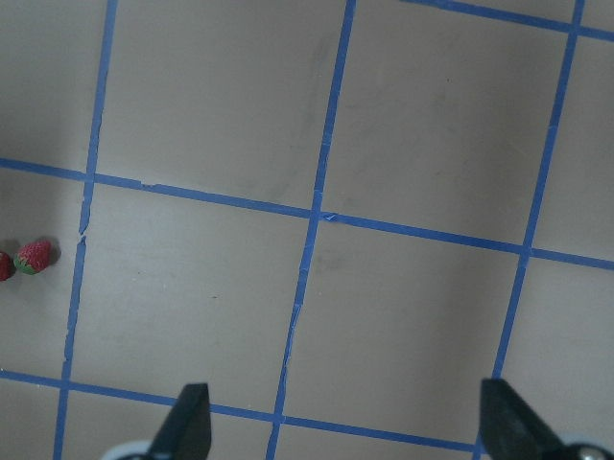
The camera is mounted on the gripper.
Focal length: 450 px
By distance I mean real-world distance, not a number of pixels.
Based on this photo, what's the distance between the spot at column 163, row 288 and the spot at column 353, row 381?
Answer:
23.6 cm
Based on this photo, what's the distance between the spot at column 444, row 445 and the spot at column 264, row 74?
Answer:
46.3 cm
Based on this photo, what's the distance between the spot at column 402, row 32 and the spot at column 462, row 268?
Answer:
26.2 cm
